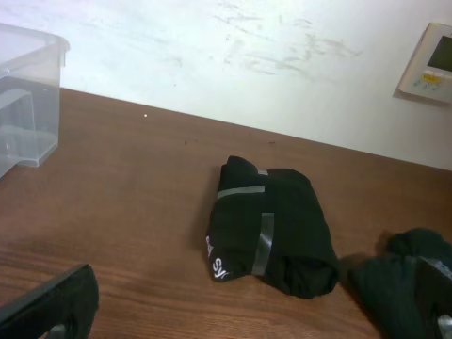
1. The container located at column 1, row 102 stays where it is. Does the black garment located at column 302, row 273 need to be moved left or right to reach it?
left
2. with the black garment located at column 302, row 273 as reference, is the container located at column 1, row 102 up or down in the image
up
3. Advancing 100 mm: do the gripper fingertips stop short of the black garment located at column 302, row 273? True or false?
True
